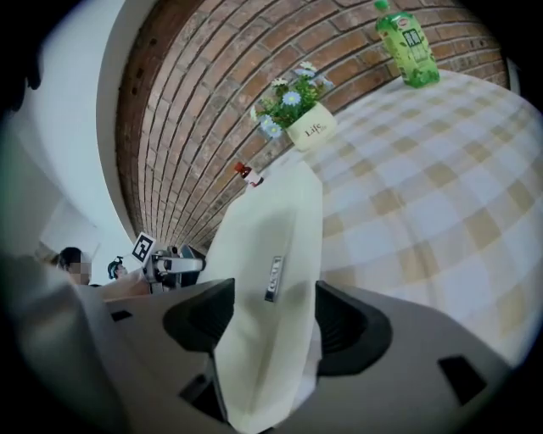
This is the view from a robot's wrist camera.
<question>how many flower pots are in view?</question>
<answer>One</answer>
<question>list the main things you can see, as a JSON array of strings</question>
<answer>["green bottle", "white pot with flowers", "small bottle with red cap", "long white object with a label", "checked tablecloth", "brick wall", "black gripper fingers", "black and white square marker", "person"]</answer>
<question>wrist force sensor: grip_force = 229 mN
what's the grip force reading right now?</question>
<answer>The grip force reads 229 mN.</answer>
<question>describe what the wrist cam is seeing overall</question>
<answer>A fisheye view of a table with a beige and white checked cloth against a brick wall, with a green bottle, a potted plant with flowers and a small red-capped bottle. A long white object with a small label is between the dark gripper fingers. Part of a person and some other equipment show in the background on the left.</answer>
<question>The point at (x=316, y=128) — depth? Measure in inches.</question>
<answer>10.0</answer>
